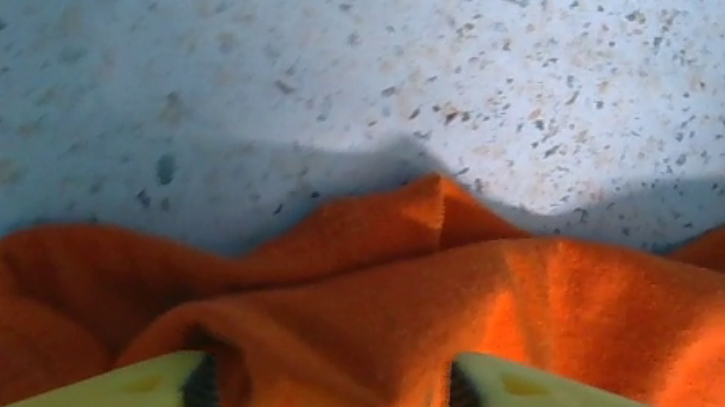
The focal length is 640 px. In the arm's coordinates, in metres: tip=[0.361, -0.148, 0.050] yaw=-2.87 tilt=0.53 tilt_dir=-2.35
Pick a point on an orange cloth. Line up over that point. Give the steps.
Orange cloth: at (337, 324)
Where the gripper would land: (276, 323)
Gap right in the image ≈ 0.012 m
Gap up in the image ≈ -0.002 m
Image right, in the arm's axes = (cos(yaw), sin(yaw)) = (cos(-2.87), sin(-2.87)) = (-0.963, -0.268)
Image up, in the arm's axes = (-sin(yaw), cos(yaw)) = (0.268, -0.963)
Move = gap right · image right + gap up · image up = 0.012 · (-0.963, -0.268) + (-0.002) · (0.268, -0.963) = (-0.012, -0.001) m
Target = tip + move = (0.361, -0.148) + (-0.012, -0.001) = (0.349, -0.149) m
Distance to move = √((-0.012)² + (-0.001)²) = 0.012 m
Lined up before moving (within 0.02 m)? 0.012 < 0.02, so yes
